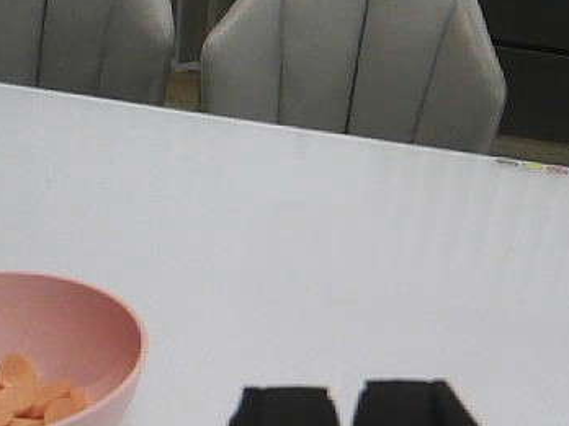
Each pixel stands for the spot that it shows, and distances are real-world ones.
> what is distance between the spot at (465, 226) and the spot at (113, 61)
Straight-line distance, the spot at (465, 226) to the spot at (113, 61): 799 millimetres.
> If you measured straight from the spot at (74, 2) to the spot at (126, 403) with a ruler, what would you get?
The actual distance between the spot at (74, 2) and the spot at (126, 403) is close to 1125 millimetres.
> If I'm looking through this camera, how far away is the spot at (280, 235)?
The distance from the camera to the spot at (280, 235) comes out to 634 millimetres.
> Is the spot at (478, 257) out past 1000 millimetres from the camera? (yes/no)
no
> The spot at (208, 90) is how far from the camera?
Along the camera's viewing axis, the spot at (208, 90) is 1244 millimetres out.
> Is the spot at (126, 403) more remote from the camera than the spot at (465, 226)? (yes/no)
no
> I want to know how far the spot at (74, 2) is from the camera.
The picture puts the spot at (74, 2) at a depth of 1351 millimetres.
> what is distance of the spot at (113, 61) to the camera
Looking through the camera, the spot at (113, 61) is about 1319 millimetres away.
